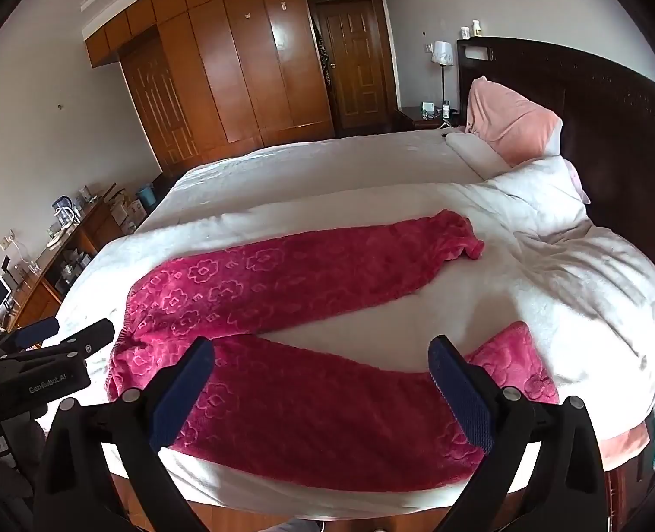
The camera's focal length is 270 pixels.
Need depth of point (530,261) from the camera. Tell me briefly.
48.1 cm from the camera.
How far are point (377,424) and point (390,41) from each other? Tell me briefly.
Somewhere around 361.2 cm.
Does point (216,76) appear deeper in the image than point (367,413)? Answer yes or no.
Yes
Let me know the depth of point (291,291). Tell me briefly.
53.4 cm or so.
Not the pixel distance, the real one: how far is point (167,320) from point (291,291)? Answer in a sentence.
It comes to 31.6 cm.
